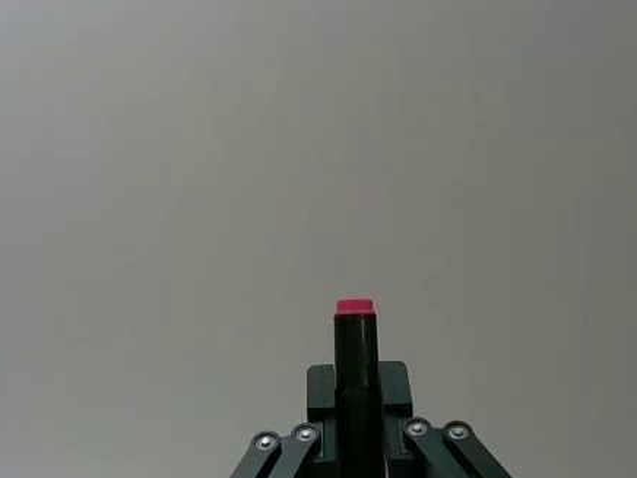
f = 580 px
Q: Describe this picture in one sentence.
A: A dark robot gripper holds a black marker-like object with a pink end in front of a plain grey surface.
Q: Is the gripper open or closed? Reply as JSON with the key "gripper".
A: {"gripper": "closed"}
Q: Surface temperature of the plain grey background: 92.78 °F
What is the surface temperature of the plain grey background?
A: 92.78 °F
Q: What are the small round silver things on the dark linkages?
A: Screws
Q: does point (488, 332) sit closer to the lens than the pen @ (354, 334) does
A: No.
